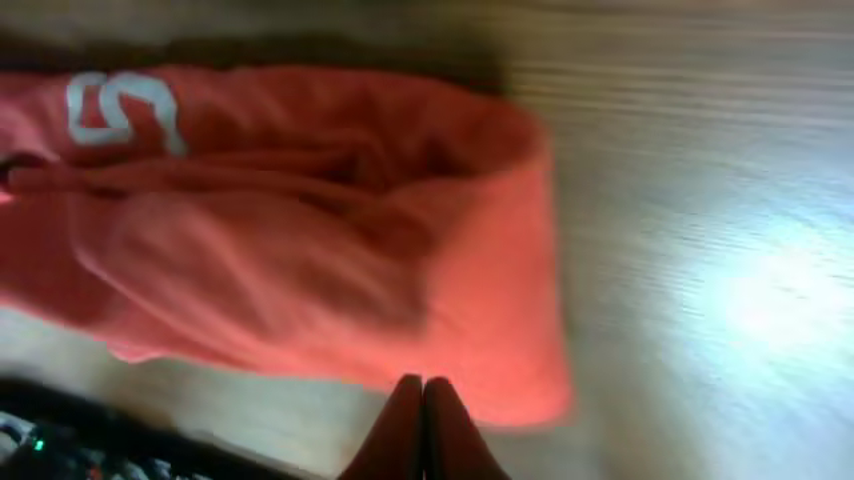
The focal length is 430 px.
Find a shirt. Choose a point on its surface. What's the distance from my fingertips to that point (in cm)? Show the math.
Where the fingertips would meet: pixel (422, 397), depth: about 9.5 cm
Shirt: pixel (307, 228), depth: about 12.6 cm
Forward = object depth - fingertip depth = 12.6 - 9.5 = 3.1 cm
Right of the fingertips: about -3.4 cm
Down from the fingertips: about -3.8 cm
Total distance = sqrt(forward^2 + right^2 + down^2) = sqrt(3.1^2 + (-3.4)^2 + (-3.8)^2) = 6.0 cm
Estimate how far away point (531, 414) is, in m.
0.163
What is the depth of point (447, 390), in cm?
8.3
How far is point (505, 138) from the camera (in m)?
0.119
